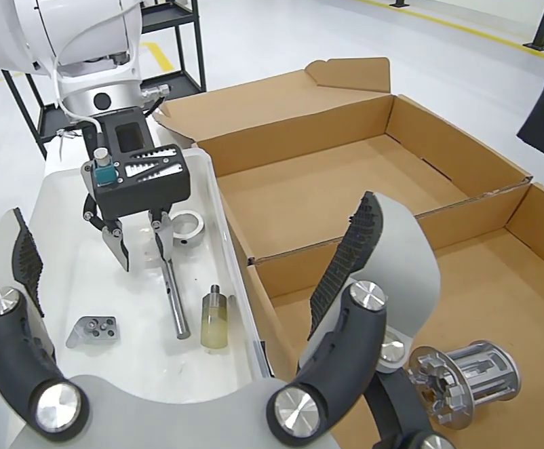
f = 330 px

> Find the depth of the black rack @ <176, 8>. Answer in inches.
Approx. 50.4 inches.
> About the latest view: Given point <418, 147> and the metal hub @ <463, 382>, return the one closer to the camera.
The metal hub @ <463, 382>.
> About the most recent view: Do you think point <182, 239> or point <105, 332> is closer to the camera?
Point <105, 332>.
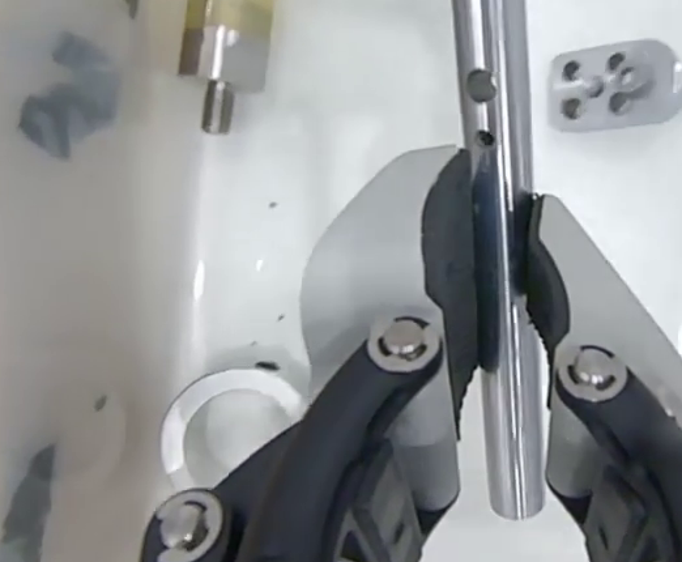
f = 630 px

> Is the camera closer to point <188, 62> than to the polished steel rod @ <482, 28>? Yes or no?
No.
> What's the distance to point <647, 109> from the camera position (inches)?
Approx. 6.3 inches.
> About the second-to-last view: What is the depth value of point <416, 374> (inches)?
Approx. 11.4 inches.
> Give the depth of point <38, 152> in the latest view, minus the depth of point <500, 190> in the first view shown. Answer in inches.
-9.4 inches.
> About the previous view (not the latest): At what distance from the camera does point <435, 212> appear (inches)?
Approx. 14.1 inches.
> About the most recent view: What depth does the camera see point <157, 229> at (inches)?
Approx. 7.9 inches.
